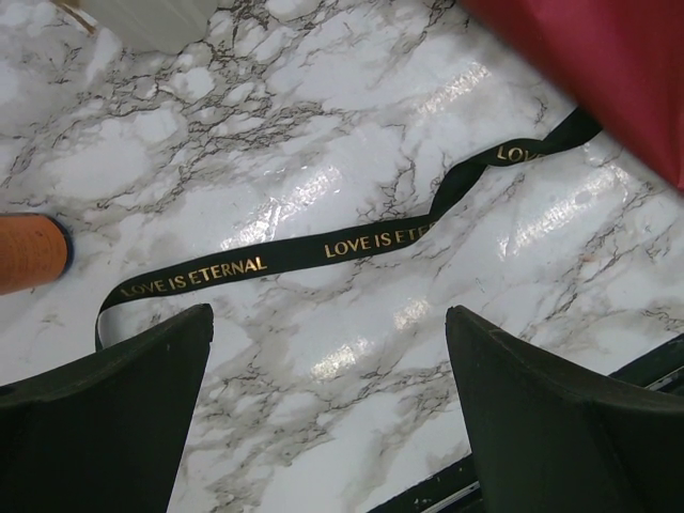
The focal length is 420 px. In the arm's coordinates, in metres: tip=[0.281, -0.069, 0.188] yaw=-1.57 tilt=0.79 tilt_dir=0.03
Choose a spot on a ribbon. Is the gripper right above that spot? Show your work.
Ribbon: pixel (321, 249)
Where the gripper would land: (343, 266)
Gap right in the image ~ -0.017 m
Gap up in the image ~ 0.013 m
Image right, in the arm's axes = (cos(yaw), sin(yaw)) = (cos(-1.57), sin(-1.57)) = (0.001, -1.000)
Image up, in the arm's axes = (-sin(yaw), cos(yaw)) = (1.000, 0.001)
Move = gap right * image right + gap up * image up = -0.017 * (0.001, -1.000) + 0.013 * (1.000, 0.001) = (0.013, 0.017) m
Goal = tip + move = (0.281, -0.069) + (0.013, 0.017) = (0.294, -0.052) m
Length of the move = sqrt(0.013**2 + 0.017**2) = 0.021 m
Lined up (within 0.02 m)? 0.021 >= 0.02, so no
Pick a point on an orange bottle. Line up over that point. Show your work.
Orange bottle: pixel (27, 250)
Where the gripper would land: (343, 266)
Gap right in the image ~ -0.209 m
Gap up in the image ~ 0.016 m
Image right, in the arm's axes = (cos(yaw), sin(yaw)) = (cos(-1.57), sin(-1.57)) = (0.001, -1.000)
Image up, in the arm's axes = (-sin(yaw), cos(yaw)) = (1.000, 0.001)
Move = gap right * image right + gap up * image up = -0.209 * (0.001, -1.000) + 0.016 * (1.000, 0.001) = (0.016, 0.209) m
Goal = tip + move = (0.281, -0.069) + (0.016, 0.209) = (0.297, 0.140) m
Length of the move = sqrt(0.016**2 + 0.209**2) = 0.210 m
Lined up to begin with (within 0.02 m)? 0.210 >= 0.02, so no
